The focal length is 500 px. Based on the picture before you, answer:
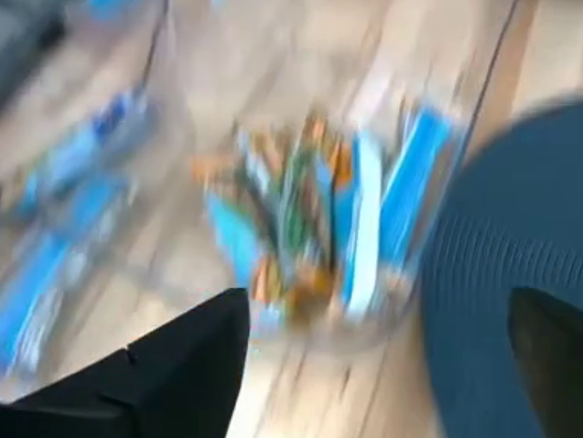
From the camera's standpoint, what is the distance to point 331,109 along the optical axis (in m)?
0.360

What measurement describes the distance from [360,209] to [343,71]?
138mm

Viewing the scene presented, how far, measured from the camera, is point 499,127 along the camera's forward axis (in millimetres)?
342

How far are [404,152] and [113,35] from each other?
0.258m

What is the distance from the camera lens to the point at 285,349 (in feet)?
0.921

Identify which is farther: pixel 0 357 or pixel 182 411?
pixel 0 357

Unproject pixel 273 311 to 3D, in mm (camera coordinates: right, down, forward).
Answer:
(-9, 51, 275)

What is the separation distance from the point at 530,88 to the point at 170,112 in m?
0.267

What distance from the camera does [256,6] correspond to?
41.8 centimetres

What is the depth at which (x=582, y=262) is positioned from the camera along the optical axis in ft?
0.929

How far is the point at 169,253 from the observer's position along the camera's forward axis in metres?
0.315

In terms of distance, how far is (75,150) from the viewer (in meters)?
0.328

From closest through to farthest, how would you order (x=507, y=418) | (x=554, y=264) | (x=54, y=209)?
(x=507, y=418) → (x=554, y=264) → (x=54, y=209)

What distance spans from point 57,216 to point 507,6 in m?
0.379

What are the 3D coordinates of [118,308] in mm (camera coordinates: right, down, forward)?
(-101, 53, 301)

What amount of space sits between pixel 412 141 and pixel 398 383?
0.150 metres

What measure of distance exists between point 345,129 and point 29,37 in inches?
10.09

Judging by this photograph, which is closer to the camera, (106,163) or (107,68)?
(106,163)

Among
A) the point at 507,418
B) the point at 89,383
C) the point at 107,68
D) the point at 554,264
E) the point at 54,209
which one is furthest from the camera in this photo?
the point at 107,68

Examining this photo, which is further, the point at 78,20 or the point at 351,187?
the point at 78,20

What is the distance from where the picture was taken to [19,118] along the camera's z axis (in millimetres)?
378

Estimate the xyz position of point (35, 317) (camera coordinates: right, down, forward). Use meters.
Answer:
(-0.137, 0.053, 0.279)

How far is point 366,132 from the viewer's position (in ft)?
1.142
